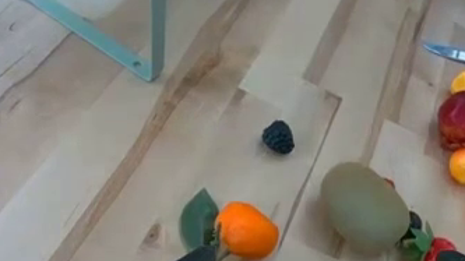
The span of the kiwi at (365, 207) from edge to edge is 7.0 centimeters.
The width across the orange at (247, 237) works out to 4.2 centimeters.
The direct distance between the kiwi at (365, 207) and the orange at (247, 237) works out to 8.8 centimeters.
